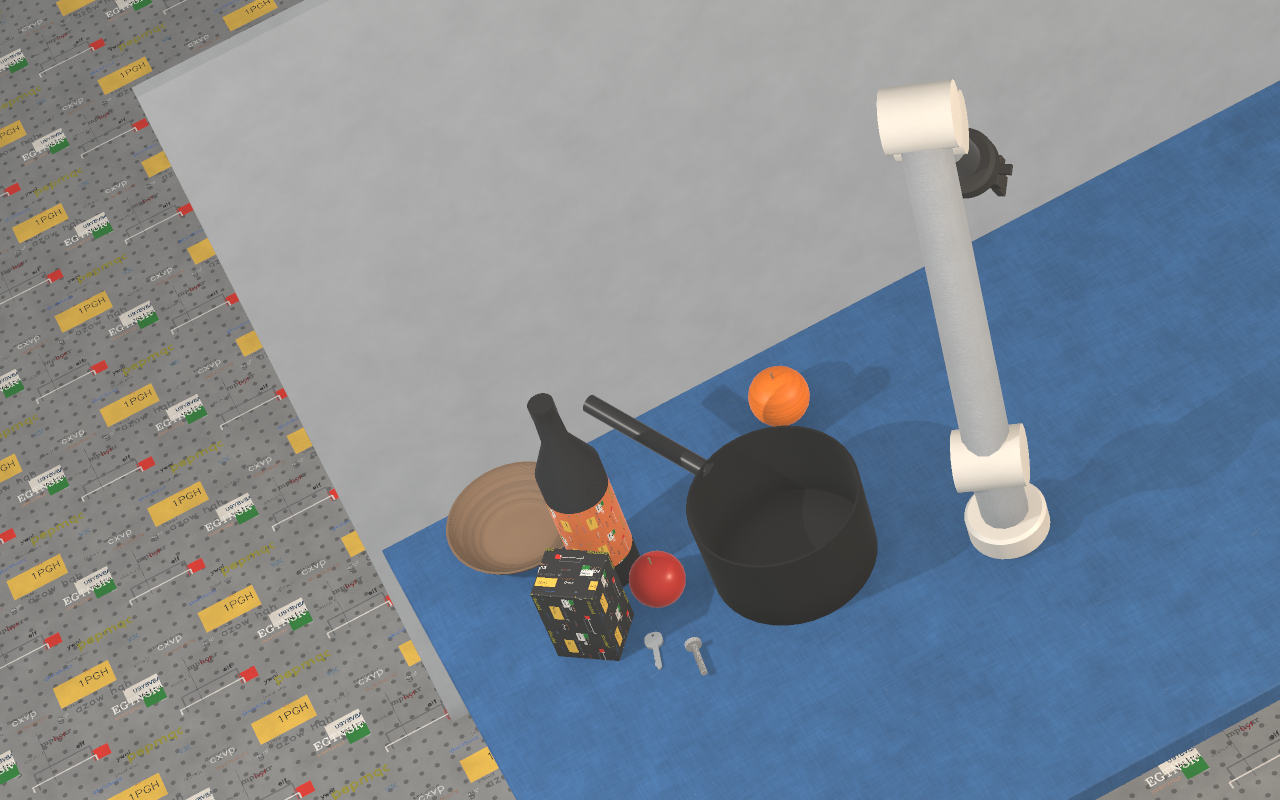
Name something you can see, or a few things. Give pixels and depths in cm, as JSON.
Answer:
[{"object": "pot", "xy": [772, 517], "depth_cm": 418.0}, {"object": "box", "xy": [582, 604], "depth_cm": 403.3}]

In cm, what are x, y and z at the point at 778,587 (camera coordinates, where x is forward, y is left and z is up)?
(402.4, -15.4, -20.8)

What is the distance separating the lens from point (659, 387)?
4855mm

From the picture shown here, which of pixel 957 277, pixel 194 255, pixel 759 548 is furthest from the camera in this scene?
pixel 194 255

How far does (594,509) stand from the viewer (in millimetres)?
4069

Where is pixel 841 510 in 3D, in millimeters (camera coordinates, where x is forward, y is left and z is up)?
(4162, -232, -127)

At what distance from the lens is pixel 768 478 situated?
4180 mm

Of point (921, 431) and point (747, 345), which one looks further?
point (747, 345)

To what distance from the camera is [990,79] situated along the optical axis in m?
4.736

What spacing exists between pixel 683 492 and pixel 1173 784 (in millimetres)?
923

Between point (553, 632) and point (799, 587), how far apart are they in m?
0.289

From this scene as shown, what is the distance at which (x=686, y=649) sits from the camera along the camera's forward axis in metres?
4.084

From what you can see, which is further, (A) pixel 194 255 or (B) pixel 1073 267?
(A) pixel 194 255

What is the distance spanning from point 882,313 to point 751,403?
0.217 metres

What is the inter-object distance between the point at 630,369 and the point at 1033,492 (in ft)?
2.887

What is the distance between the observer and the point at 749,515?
4191 mm

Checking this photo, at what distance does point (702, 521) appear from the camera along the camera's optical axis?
162.44 inches

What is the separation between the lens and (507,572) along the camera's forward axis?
4.186 meters
